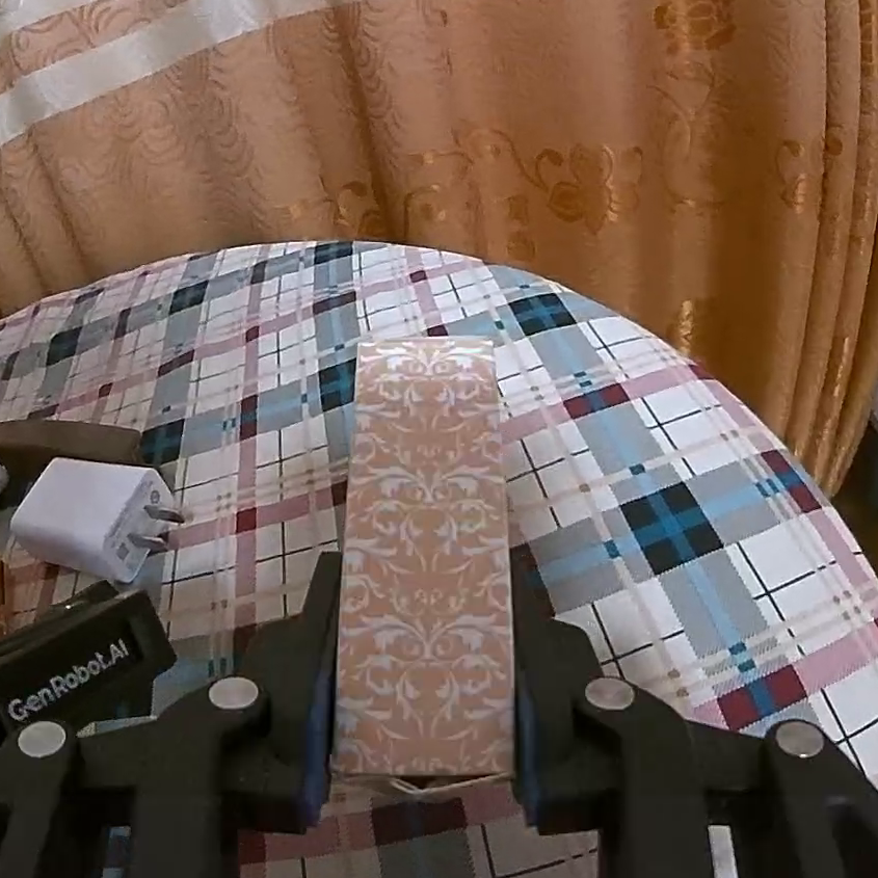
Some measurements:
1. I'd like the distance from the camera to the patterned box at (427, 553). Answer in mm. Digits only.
96
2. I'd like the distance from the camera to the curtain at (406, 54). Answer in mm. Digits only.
364
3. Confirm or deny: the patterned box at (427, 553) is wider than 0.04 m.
No.
